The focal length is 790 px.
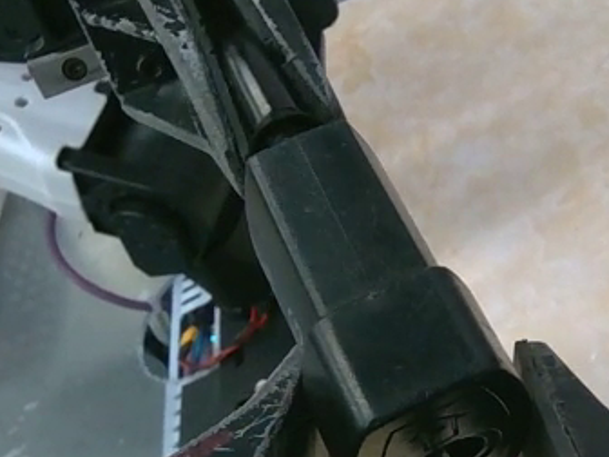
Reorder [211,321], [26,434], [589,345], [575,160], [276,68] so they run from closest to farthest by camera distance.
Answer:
[276,68], [589,345], [575,160], [211,321], [26,434]

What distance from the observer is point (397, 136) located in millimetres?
527

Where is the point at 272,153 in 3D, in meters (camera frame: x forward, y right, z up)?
(0.132, -0.005, 0.012)

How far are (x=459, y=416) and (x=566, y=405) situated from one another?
16 mm

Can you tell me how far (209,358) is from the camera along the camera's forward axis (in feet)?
1.646

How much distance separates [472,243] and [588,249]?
0.232 feet

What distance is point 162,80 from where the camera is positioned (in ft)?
0.618

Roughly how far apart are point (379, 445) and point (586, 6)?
459mm

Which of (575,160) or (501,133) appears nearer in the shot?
(575,160)

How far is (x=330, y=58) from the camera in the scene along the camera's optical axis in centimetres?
62.8

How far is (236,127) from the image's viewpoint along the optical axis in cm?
14.3

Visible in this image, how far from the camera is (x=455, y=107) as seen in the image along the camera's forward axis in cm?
50.8

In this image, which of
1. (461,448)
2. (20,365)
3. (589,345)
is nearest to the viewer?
(461,448)

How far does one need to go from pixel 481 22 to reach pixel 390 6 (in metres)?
0.102

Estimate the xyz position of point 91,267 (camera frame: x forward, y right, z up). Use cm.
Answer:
(63.2, -15.6, -3.0)

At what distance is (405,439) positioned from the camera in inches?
3.91

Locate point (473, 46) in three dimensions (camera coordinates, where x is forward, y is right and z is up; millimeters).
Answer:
(533, 118, 126)

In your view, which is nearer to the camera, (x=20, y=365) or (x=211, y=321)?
(x=211, y=321)

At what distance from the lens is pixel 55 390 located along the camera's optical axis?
1.904 ft

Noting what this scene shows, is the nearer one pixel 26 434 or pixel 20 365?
pixel 26 434

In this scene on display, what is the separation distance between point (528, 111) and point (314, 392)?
0.390 metres

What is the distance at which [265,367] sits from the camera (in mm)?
462

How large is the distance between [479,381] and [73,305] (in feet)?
1.858
